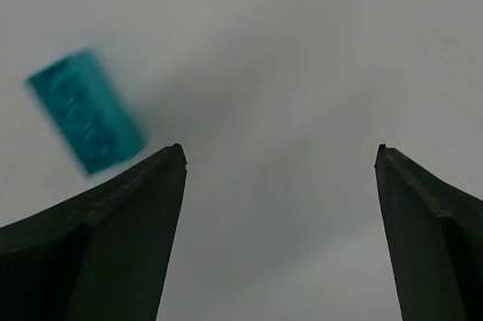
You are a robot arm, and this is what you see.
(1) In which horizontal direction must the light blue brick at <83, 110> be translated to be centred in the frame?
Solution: right
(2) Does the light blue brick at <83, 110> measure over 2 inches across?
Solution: no
